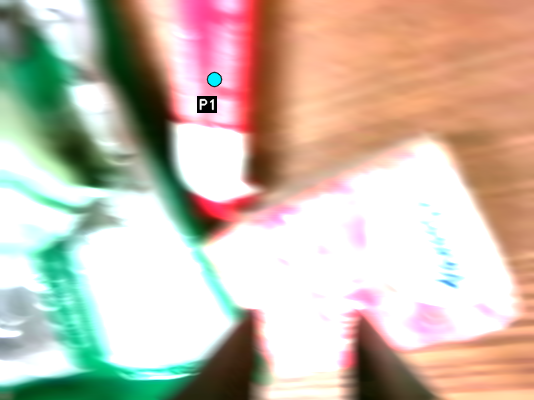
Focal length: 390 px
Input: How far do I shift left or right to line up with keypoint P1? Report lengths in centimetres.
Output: 2.7 cm to the left
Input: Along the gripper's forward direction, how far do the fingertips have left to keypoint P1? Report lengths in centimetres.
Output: 4.6 cm
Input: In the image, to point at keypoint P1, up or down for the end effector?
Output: up
